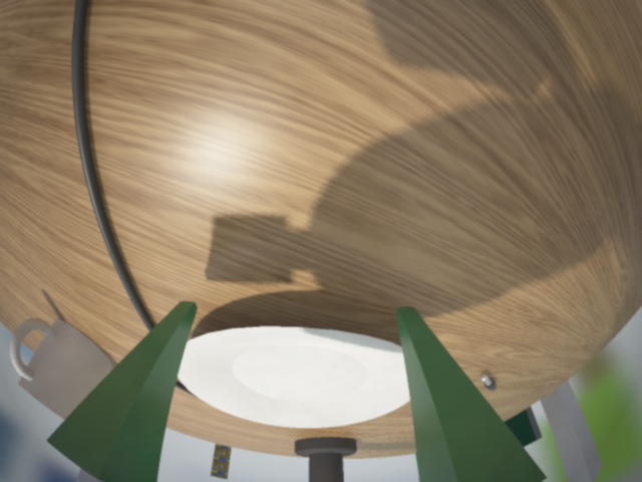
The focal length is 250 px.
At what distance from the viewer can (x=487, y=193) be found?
80 mm

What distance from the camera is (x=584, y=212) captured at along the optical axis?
0.083 metres

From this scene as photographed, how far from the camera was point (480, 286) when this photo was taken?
0.107 metres

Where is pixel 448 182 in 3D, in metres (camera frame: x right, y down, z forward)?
(0.044, -0.020, 0.078)

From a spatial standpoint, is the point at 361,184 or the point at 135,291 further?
the point at 135,291

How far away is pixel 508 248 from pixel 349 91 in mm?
96

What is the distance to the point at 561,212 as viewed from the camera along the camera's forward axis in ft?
0.274

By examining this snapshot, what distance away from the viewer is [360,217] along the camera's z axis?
86mm

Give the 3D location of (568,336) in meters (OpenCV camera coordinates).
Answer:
(0.265, 0.102, 0.164)

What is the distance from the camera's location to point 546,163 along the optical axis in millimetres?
71

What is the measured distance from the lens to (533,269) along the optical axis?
103 millimetres

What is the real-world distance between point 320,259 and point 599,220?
17.0 centimetres

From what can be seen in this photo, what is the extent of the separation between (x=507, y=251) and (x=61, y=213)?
0.220 meters

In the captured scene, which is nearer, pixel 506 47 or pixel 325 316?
pixel 506 47

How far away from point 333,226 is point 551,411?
206.6 centimetres

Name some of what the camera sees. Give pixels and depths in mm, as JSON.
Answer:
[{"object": "mug", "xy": [72, 358], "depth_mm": 122}, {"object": "plate", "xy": [296, 376], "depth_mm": 142}, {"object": "plug", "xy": [488, 382], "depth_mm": 168}]

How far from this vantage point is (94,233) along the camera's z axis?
0.285ft

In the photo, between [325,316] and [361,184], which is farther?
[325,316]
